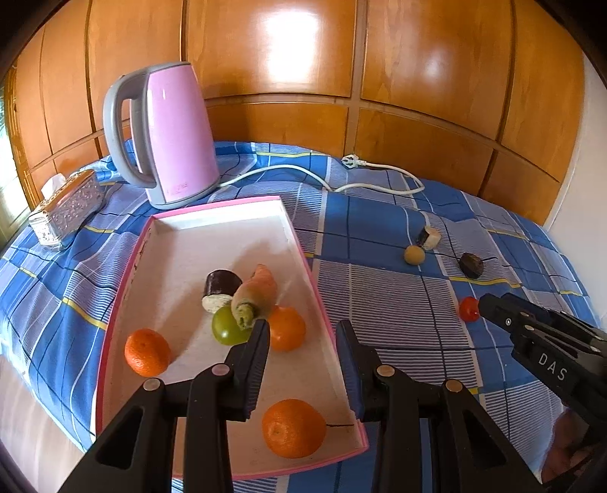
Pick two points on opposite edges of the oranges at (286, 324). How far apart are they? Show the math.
Physical size ≈ 3.4 cm
Endpoints: (284, 306), (291, 351)
Size in pixels = √((291 - 284)² + (351 - 306)²) = 46 px
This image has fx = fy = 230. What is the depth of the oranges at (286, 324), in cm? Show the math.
Depth = focal length · physical size / size in pixels = 230 · 3.4 / 46 = 17.0 cm
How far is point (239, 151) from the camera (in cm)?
46.9
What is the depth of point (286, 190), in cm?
35.4
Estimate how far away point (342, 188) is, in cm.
35.5
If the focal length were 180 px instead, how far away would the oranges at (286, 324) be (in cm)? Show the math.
Depth = focal length · physical size / size in pixels = 180 · 3.4 / 46 = 13.3 cm
